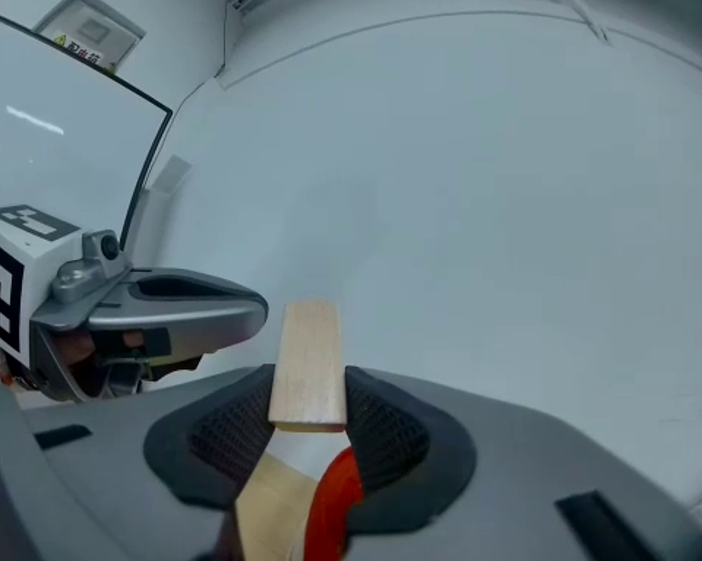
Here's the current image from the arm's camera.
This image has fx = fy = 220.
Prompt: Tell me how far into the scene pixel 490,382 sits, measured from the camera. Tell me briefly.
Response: Pixel 490,382 has a depth from the camera of 36.3 centimeters.

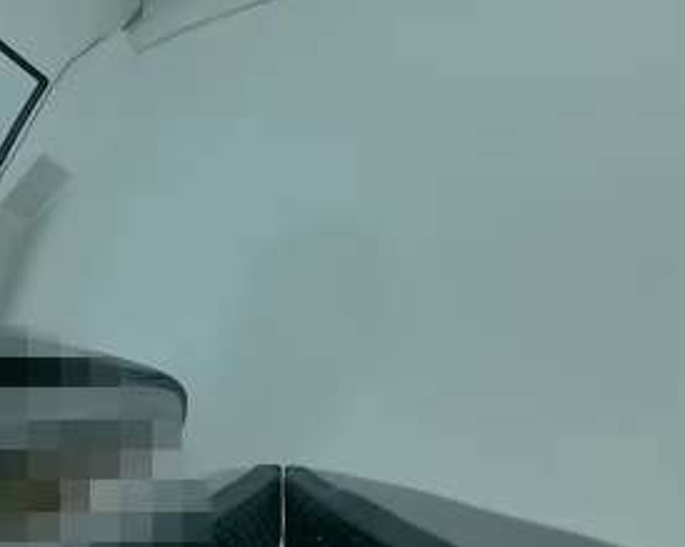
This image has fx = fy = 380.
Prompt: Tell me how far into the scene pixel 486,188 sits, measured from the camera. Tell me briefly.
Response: Pixel 486,188 has a depth from the camera of 48.5 centimeters.

